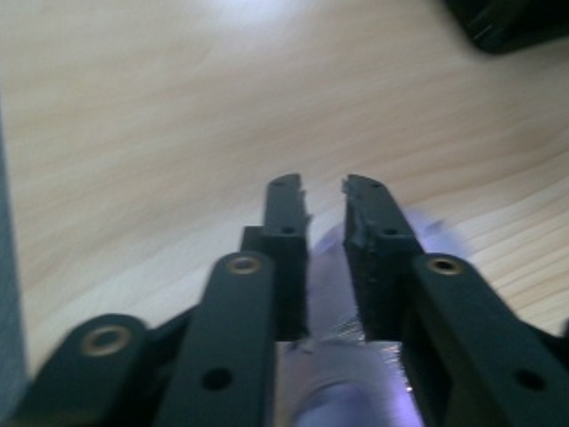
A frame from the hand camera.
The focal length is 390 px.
Q: For this image, determine the depth of the point at (495, 161). [inches] Round it.
A: Roughly 8 in from the viewpoint.
Q: Estimate the distance that separates the point at (420, 331) and the point at (482, 88). [inches] Round it.
A: It comes to 7 in.
Q: Find out if the point at (548, 187) is farther than 5.2 in from the camera
Return a boolean.
A: True
Q: If I'm looking through this camera, how far away is the point at (520, 166) in inches? Round it.
A: About 7 in from the camera.
Q: Work out how far the point at (420, 331) is from the camera's viewpoint. [inches] Round it.
A: About 3 in.
Q: So how far away from us is the point at (388, 50) in this picture in inches? Round it.
A: Depth: 9 in.
Q: Is the camera closer to the point at (475, 310) than to the point at (482, 88)? Return a boolean.
A: True
